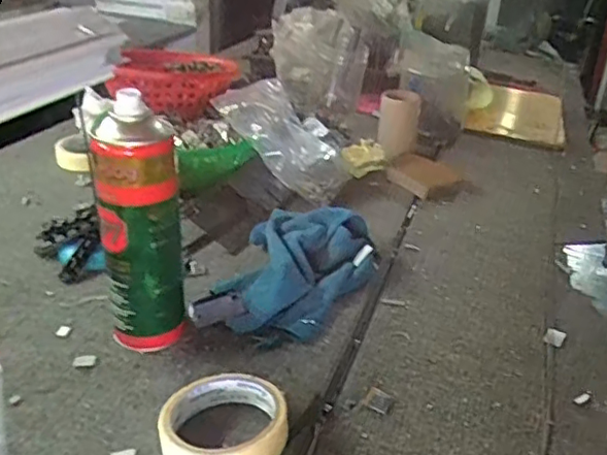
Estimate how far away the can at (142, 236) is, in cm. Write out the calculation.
Endpoints: (124, 88), (159, 350)
True span ≈ 21.9 cm
Span in pixels = √((159 − 124)² + (350 − 88)²) = 264 px
Focal length ≈ 620 px
Distance = focal length × true span / span in pixels = 620 × 21.9 / 264 = 51.4 cm
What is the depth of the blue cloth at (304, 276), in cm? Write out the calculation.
Endpoints: (351, 210), (237, 333)
True span ≈ 17.5 cm
Span in pixels = √((351 − 237)² + (333 − 210)²) = 168 px
Distance = focal length × true span / span in pixels = 620 × 17.5 / 168 = 64.6 cm
